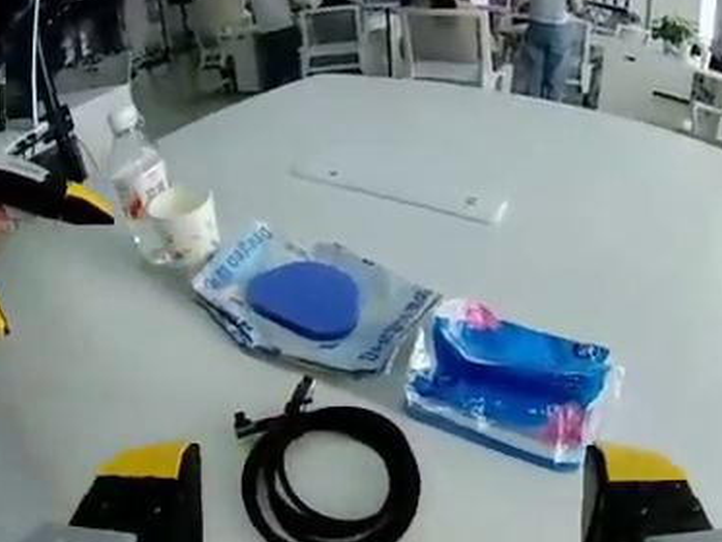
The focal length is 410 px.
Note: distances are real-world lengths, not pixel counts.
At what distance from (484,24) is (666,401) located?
188.1 cm

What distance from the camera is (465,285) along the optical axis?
36.0cm

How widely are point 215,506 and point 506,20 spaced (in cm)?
338.2

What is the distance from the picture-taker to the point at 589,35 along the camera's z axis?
214.0cm

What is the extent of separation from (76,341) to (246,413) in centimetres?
21.6

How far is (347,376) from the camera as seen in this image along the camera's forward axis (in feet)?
0.953

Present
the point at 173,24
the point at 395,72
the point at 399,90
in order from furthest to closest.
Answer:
the point at 173,24 > the point at 395,72 > the point at 399,90

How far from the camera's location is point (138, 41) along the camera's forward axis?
4339 millimetres

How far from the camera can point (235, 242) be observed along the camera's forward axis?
0.390 metres

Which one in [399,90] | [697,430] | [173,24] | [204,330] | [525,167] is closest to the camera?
[697,430]

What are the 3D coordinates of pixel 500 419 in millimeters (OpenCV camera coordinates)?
(89, 96, 240)

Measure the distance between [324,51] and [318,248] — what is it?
283.7 centimetres

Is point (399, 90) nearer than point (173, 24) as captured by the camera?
Yes

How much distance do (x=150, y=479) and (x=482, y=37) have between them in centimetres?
205.0

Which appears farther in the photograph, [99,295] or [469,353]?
[99,295]

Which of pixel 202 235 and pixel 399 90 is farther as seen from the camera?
pixel 399 90

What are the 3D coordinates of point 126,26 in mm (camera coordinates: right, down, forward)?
(-3239, -3278, 4135)

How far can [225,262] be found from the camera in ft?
1.243

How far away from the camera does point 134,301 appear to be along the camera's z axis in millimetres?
376

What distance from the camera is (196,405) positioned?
27.7 centimetres

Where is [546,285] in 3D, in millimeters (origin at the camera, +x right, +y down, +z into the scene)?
(170, 14, 349)

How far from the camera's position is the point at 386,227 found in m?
0.442

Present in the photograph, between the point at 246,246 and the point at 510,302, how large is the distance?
0.254 meters
